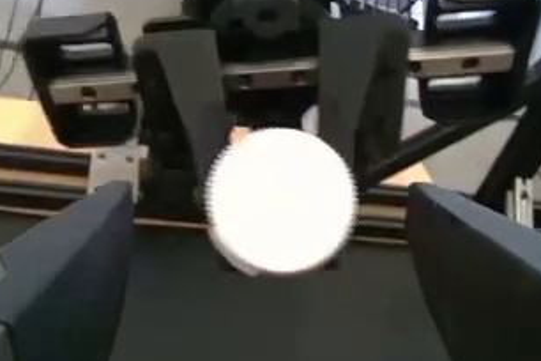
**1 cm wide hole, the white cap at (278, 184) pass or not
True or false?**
false

